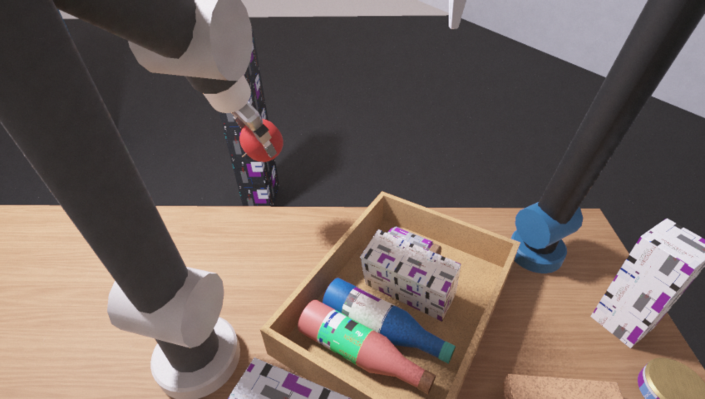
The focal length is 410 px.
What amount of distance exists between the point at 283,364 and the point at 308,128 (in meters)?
2.204

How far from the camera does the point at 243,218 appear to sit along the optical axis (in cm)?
95.2

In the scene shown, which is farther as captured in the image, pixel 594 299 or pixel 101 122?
pixel 594 299

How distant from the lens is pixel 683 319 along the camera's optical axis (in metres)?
1.590

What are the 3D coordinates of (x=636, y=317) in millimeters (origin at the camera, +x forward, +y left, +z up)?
(657, -458, -190)

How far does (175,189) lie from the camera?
2.260 metres

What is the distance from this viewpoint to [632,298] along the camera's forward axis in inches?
25.65

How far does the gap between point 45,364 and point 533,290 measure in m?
0.874

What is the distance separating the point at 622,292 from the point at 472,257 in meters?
0.265

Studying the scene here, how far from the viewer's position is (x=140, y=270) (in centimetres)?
47.2

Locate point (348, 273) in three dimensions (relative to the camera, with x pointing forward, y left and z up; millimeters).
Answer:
(819, 8, -148)

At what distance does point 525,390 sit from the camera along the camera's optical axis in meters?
0.604

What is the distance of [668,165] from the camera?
92.88 inches

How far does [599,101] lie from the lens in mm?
593

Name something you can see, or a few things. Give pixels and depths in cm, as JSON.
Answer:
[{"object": "box", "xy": [411, 274], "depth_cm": 68.5}, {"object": "bottle", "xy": [385, 319], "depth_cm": 67.1}]

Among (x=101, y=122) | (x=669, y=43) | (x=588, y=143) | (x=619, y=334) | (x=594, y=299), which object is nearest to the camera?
(x=101, y=122)

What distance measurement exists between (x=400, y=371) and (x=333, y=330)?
120mm

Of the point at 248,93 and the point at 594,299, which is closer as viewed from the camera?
the point at 248,93
